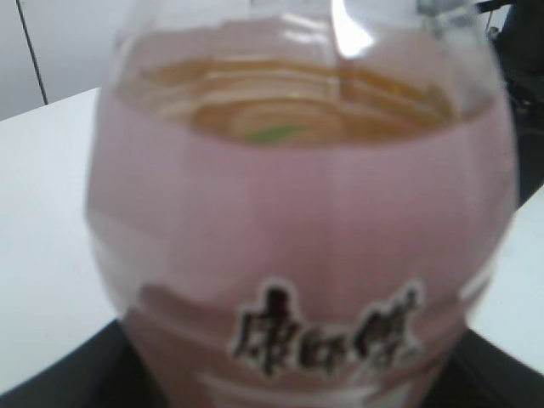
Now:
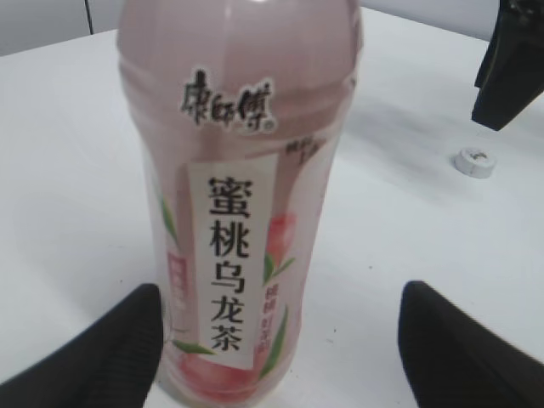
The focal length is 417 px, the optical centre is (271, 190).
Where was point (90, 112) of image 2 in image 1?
[51, 198]
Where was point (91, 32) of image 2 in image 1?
[45, 101]
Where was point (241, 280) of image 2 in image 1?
out of view
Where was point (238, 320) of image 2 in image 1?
out of view
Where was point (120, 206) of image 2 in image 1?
[97, 320]
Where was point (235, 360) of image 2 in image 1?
out of view
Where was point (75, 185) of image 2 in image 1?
[38, 299]
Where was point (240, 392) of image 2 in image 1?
out of view
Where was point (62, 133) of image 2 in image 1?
[19, 230]
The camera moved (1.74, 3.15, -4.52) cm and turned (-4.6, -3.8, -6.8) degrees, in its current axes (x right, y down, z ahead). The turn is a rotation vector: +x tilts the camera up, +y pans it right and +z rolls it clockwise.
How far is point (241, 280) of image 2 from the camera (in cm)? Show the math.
Match in image 1: out of view, so can't triangulate
Estimated depth ≈ 13.1 cm
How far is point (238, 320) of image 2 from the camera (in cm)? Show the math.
Match in image 1: out of view, so can't triangulate
Estimated depth ≈ 14.4 cm
